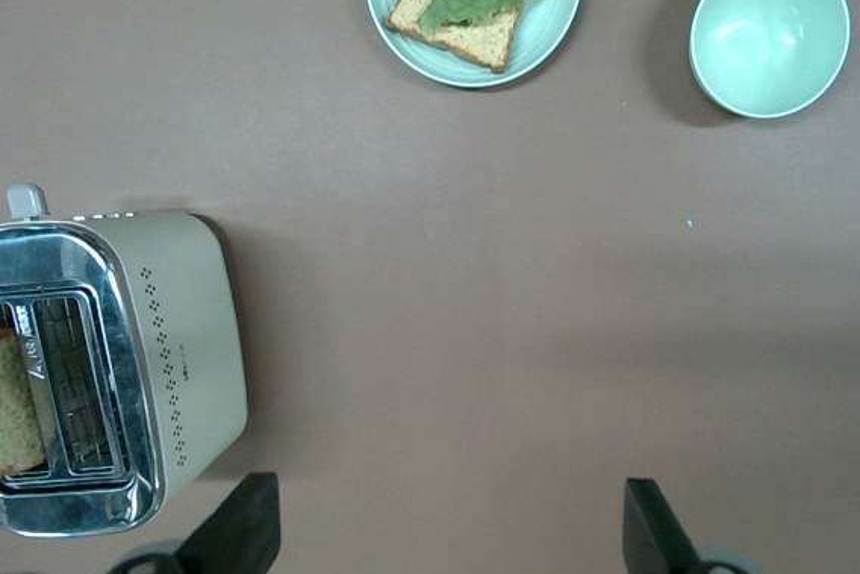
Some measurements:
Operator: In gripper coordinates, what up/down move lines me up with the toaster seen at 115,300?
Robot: 3.0 centimeters up
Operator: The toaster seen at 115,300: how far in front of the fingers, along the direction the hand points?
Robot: 26.9 centimeters
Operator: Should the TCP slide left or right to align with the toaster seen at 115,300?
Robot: left
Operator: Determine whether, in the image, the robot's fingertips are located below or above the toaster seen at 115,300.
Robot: below
